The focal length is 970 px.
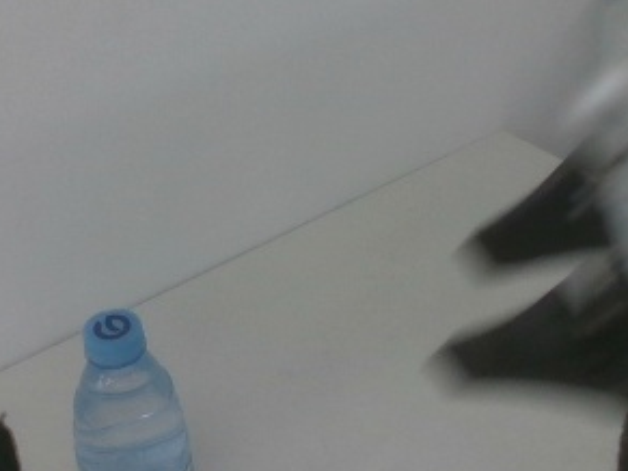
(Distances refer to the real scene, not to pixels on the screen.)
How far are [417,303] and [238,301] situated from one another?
0.459 feet

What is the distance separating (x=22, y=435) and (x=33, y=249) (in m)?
0.129

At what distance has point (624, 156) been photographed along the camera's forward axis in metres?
0.318

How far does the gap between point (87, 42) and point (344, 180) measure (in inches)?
11.79

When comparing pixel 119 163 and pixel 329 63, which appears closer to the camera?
pixel 119 163

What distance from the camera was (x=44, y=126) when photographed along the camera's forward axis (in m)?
0.639

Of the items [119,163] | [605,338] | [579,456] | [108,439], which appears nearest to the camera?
[605,338]

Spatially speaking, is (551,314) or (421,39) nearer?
(551,314)

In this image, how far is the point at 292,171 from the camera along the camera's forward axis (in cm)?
81.3

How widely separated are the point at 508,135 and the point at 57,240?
0.449m

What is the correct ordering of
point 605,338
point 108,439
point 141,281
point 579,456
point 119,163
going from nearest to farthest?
point 605,338
point 108,439
point 579,456
point 119,163
point 141,281

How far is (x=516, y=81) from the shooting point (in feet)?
3.097

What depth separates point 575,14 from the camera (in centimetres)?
95.0

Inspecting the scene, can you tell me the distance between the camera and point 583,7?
95.4cm

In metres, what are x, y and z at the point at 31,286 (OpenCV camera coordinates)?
(-0.204, 0.037, 0.703)

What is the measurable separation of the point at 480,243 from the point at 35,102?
330 millimetres

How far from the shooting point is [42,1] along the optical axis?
0.592 meters

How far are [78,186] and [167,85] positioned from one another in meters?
0.095

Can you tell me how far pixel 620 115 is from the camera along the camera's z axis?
0.324 metres

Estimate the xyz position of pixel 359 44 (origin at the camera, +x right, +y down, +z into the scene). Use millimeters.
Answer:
(36, -154, 784)

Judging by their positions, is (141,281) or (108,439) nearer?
(108,439)

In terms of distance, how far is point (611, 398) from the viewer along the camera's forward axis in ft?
1.118

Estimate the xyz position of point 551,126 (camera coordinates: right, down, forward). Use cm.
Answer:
(24.7, -11.4, 102.1)
